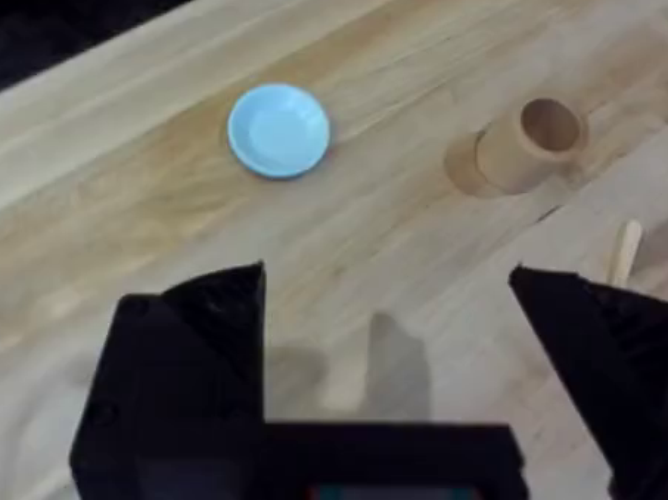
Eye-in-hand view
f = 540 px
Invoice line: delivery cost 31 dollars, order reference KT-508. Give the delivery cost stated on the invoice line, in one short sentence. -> The delivery cost is 31 dollars.
What distance is the light blue disc at column 279, row 129 from the camera at? -> It's 42.9 cm away.
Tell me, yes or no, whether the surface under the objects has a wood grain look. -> Yes, the surface has a visible wood grain.
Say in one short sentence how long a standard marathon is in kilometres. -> A standard marathon is 42.195 kilometres long.
How much jaw opening does the light blue disc at column 279, row 129 require? -> I'd put it at 8.2 cm.
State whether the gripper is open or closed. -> It is open.
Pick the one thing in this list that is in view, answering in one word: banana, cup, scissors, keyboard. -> Cup
